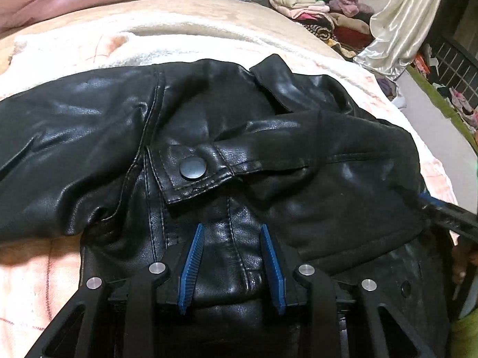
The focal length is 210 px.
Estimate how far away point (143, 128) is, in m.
0.132
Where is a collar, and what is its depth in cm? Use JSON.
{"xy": [286, 86], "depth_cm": 23.6}
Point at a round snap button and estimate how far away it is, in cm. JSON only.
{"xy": [192, 168], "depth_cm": 12.2}
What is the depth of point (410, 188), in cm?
20.7
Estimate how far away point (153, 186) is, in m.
0.119
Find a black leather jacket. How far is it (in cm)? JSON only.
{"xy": [100, 138], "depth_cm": 11.3}
